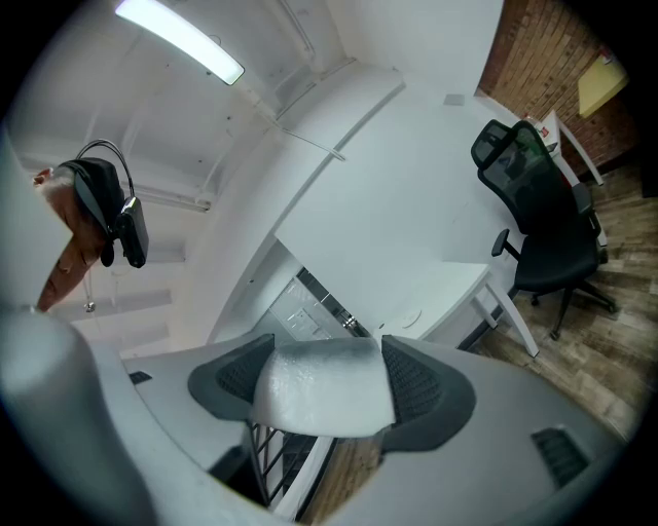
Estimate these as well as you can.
Of the surface at (428, 255) and the surface at (208, 248), nearest the camera position is the surface at (428, 255).
The distance from the surface at (248, 255) to the surface at (378, 235) is 1.49m.
Along the camera's viewing axis, the surface at (248, 255) is 1.77m out.
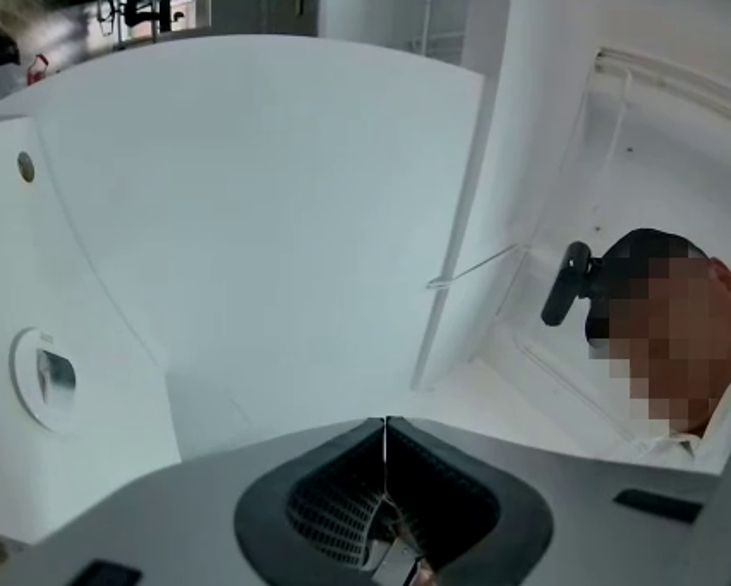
The distance from the surface at (479, 303) to the surface at (273, 246) is 1.68m.
Along the camera's viewing axis, the surface at (381, 387) is 1.87m out.
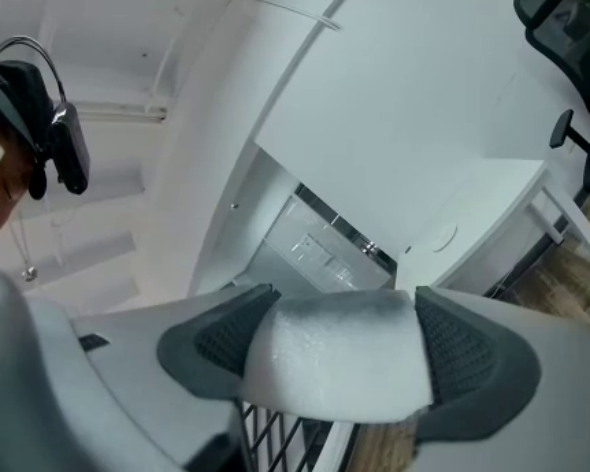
The distance from the surface at (505, 245) to the surface at (396, 112) is 1.13m.
Along the camera's viewing axis, the surface at (505, 245) is 0.92m out.
